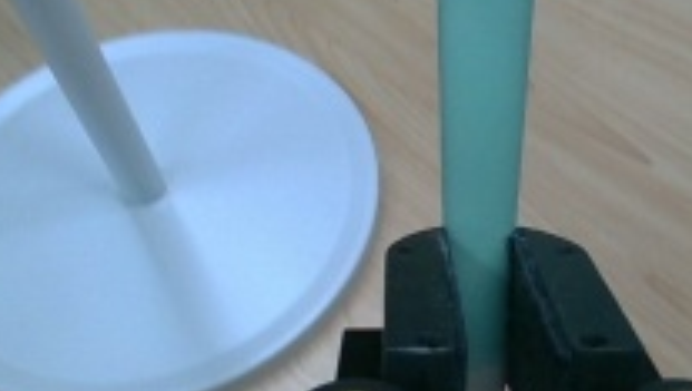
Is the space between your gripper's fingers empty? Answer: No, there is a green rod between my gripper's fingers.
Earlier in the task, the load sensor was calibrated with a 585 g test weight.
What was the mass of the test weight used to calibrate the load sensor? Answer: The test weight had a mass of 585 g.
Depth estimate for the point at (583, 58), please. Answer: 37.5 centimeters
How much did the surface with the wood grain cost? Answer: I can't tell what it cost from a photo.
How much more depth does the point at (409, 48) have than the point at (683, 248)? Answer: 8.9 centimeters
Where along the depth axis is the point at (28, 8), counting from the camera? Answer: 24.7 centimeters
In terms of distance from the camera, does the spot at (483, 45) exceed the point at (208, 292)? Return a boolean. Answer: False
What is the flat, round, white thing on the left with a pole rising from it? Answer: It looks like the round base of a stand.
